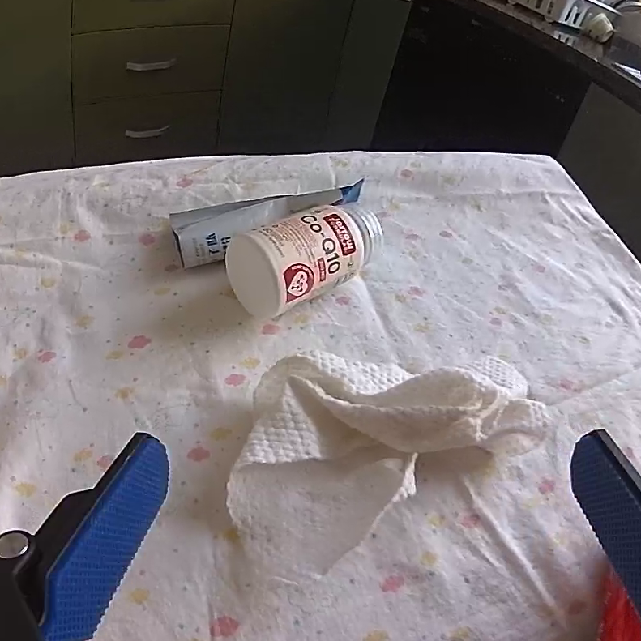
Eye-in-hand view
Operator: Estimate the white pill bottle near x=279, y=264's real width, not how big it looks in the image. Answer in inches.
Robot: around 1.7 in
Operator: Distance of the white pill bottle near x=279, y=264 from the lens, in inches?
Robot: around 9.4 in
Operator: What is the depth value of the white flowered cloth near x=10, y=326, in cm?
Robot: around 21.5 cm
